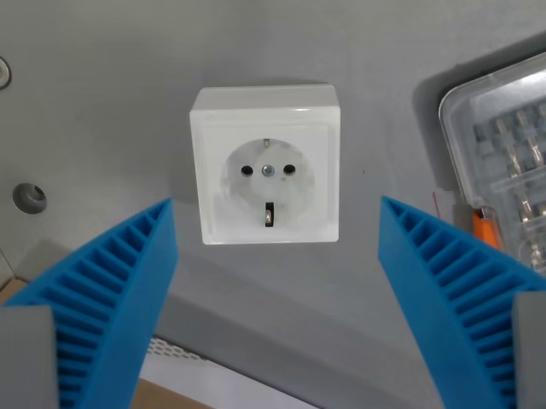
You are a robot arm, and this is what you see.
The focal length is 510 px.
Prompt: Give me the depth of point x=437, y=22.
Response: Roughly 236 mm

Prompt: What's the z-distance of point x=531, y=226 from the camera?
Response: Roughly 255 mm

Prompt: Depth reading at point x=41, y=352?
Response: Roughly 87 mm

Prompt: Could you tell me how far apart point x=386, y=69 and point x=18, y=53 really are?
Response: Roughly 174 mm

